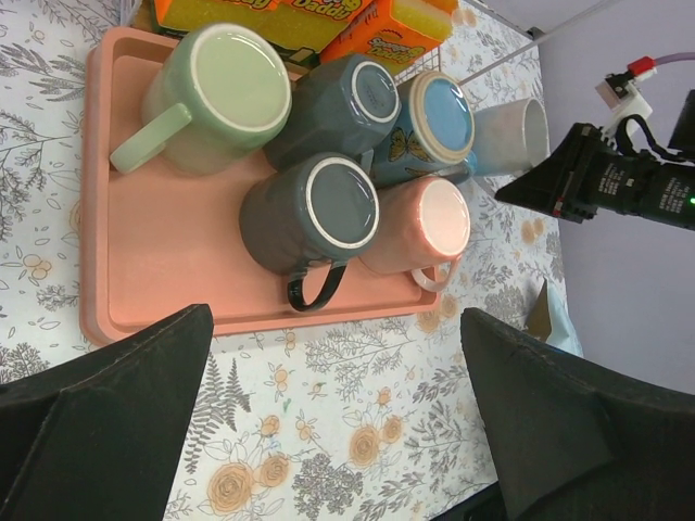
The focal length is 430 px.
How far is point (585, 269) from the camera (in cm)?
75.5
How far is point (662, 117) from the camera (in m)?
0.665
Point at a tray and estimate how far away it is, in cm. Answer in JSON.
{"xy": [163, 246], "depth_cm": 32.3}
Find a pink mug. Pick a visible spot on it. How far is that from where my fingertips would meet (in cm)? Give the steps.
Where the fingertips would meet: pixel (335, 316), depth ≈ 14.9 cm
Pink mug: pixel (424, 232), depth ≈ 37.3 cm
Forward = object depth − fingertip depth = 37.3 − 14.9 = 22.4 cm
Right of the fingertips ≈ 7.6 cm
Down from the fingertips ≈ -4.6 cm
Straight-line distance = √(forward² + right² + down²) = √(22.4² + 7.6² + (-4.6)²) = 24.1 cm
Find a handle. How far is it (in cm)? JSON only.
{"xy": [141, 147], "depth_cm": 27.1}
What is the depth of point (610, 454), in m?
0.067
